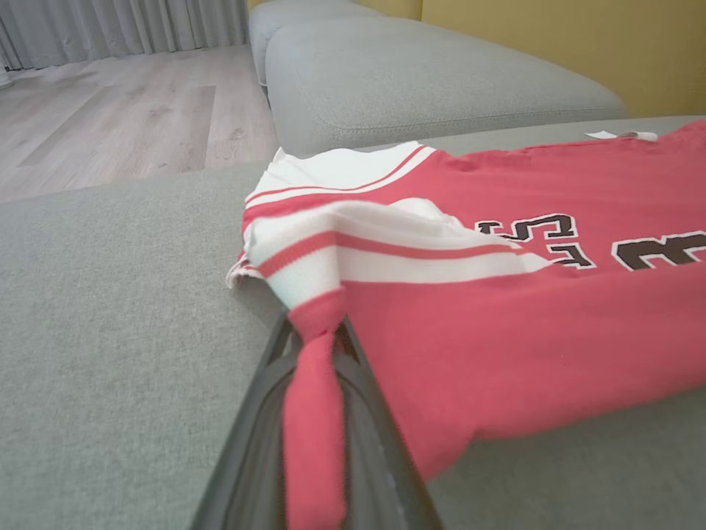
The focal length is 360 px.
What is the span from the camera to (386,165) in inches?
11.44

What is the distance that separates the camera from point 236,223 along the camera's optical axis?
24.8 cm

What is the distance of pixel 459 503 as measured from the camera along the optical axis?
122mm

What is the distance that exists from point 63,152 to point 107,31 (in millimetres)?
2210

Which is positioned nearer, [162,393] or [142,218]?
[162,393]

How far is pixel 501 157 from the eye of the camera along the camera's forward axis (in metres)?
0.300

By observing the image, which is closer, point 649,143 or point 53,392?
point 53,392

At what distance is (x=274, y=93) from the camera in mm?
1052

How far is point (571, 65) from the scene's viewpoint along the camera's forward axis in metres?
0.801

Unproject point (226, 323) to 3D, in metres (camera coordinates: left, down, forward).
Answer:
(0.064, 0.030, 0.176)

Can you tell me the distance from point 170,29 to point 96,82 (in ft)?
3.343

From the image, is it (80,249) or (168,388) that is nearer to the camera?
(168,388)

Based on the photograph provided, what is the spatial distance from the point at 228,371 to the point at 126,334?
6.2cm

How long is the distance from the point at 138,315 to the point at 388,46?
32.57 inches

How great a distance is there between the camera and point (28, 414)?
0.135 m

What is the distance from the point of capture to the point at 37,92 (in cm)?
202.4

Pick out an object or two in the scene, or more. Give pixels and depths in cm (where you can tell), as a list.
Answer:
- red jersey [576,332]
- cushion [420,79]: 62.0 cm

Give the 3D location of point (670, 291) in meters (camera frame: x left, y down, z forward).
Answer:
(-0.138, 0.012, 0.167)
